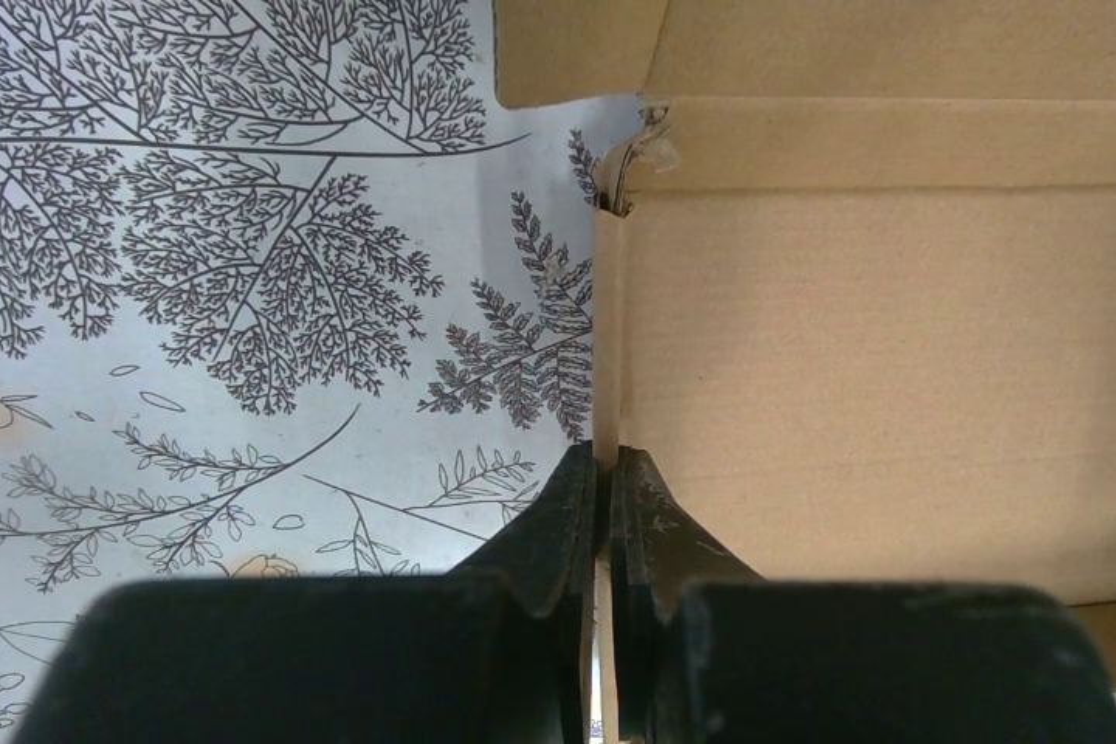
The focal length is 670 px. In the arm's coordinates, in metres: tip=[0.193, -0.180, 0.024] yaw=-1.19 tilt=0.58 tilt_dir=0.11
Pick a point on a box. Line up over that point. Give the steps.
Box: pixel (936, 270)
Where the gripper would land: (603, 436)
Offset right in the picture ≈ 0.082 m
Offset up in the picture ≈ 0.039 m
Picture right, in the arm's axes = (cos(yaw), sin(yaw)) = (cos(-1.19), sin(-1.19)) = (0.372, -0.928)
Picture up, in the arm's axes = (-sin(yaw), cos(yaw)) = (0.928, 0.372)
Move = offset right × picture right + offset up × picture up = 0.082 × (0.372, -0.928) + 0.039 × (0.928, 0.372) = (0.067, -0.062) m
New position = tip + move = (0.193, -0.180) + (0.067, -0.062) = (0.260, -0.242) m
Length of the move = √(0.067² + (-0.062)²) = 0.091 m
Lined up to begin with (within 0.02 m)? 0.091 ≥ 0.02, so no
